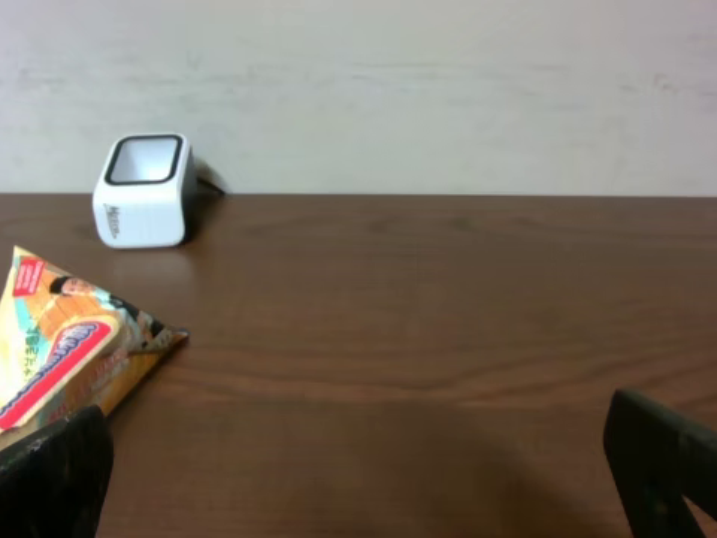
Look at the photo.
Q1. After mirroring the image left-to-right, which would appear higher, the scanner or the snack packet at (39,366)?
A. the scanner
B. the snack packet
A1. A.

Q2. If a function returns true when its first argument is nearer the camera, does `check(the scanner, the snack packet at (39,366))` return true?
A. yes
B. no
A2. B.

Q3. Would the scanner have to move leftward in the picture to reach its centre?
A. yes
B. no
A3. B.

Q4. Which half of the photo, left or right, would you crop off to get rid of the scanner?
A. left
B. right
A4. A.

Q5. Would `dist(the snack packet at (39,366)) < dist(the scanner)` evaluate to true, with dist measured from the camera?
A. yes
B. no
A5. A.

